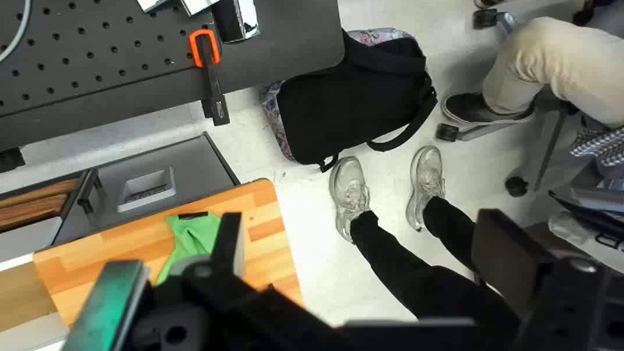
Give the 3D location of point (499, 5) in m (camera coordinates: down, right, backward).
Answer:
(-0.524, 0.576, -1.360)

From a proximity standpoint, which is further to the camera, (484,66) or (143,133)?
(484,66)

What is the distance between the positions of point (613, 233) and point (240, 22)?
1.151 metres

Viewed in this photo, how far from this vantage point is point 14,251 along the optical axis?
678 millimetres

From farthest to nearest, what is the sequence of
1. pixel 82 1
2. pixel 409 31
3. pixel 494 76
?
pixel 409 31, pixel 494 76, pixel 82 1

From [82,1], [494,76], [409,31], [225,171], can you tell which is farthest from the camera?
[409,31]

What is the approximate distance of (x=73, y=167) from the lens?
1.154m

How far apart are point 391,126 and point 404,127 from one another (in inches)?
5.88

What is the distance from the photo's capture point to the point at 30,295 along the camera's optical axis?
2.441ft

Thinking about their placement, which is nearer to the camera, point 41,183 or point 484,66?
point 41,183

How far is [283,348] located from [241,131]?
1215 millimetres

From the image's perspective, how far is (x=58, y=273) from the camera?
2.147 ft

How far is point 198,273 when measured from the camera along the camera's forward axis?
110 mm

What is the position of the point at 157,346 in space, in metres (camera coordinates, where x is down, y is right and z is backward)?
(0.045, -0.040, -0.109)

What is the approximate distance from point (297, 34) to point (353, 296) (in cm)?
123.6

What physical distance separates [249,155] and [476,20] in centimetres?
83.0

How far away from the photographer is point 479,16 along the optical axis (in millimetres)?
1372

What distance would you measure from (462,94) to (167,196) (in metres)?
1.020

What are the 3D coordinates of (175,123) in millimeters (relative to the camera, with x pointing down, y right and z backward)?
(-148, -392, -1207)

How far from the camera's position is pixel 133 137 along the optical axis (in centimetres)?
118.2

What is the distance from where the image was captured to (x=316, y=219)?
4.688 feet

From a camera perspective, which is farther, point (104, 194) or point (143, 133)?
point (143, 133)

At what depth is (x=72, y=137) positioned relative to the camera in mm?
1134
